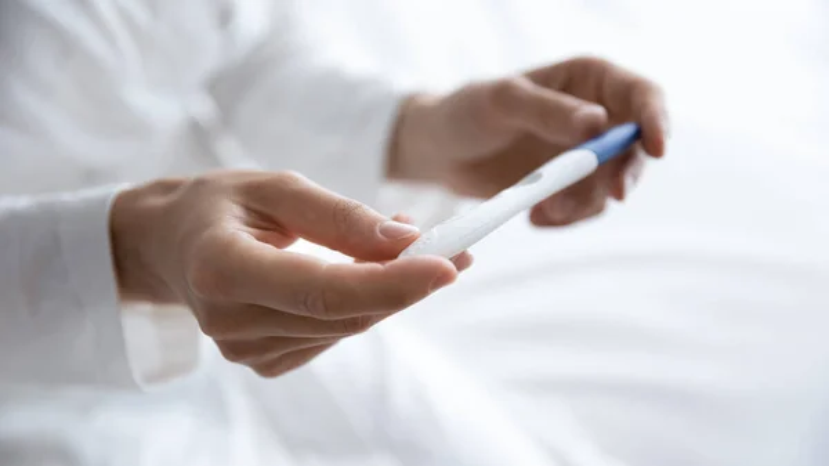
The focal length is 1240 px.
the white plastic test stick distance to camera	50.8cm.
